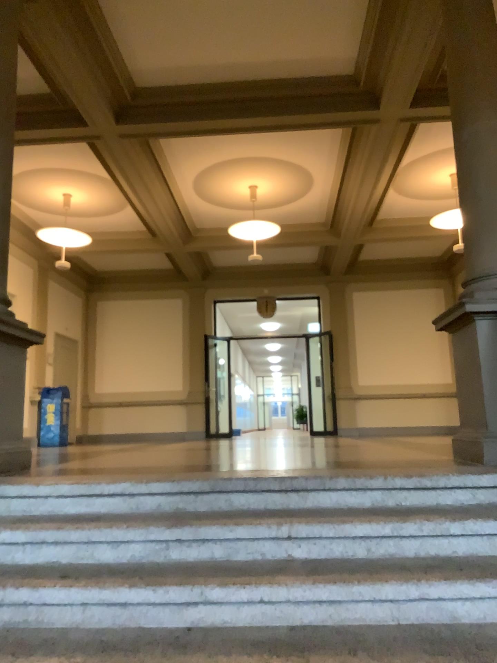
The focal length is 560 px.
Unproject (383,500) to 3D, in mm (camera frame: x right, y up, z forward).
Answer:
(623, -806, 2553)

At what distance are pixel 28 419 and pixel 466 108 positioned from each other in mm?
3390

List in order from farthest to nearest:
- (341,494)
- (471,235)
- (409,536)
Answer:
1. (471,235)
2. (341,494)
3. (409,536)

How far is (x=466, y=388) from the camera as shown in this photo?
343 cm

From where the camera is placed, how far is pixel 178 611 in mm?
1992

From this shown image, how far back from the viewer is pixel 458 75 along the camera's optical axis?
3586mm

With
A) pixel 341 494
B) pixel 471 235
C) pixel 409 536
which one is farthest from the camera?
pixel 471 235

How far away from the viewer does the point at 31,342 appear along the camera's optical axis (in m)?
3.67

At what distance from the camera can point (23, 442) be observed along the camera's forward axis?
348cm

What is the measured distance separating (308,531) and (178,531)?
0.57 m

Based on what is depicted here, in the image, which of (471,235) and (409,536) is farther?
(471,235)

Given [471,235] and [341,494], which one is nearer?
[341,494]

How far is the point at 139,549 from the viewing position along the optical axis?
7.70ft

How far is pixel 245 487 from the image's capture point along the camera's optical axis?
2.67m

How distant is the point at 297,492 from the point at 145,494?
28.7 inches

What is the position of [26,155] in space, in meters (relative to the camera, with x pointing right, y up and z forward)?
(-1.72, 1.31, 4.33)

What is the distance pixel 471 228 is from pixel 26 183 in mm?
3433

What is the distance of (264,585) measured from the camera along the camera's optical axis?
2045mm

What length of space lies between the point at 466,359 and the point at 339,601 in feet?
6.33

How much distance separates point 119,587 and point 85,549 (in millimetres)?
379

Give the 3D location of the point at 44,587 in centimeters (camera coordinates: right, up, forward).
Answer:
(-75, -97, 205)

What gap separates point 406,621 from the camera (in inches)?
75.9

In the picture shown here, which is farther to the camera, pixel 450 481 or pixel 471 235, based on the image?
pixel 471 235
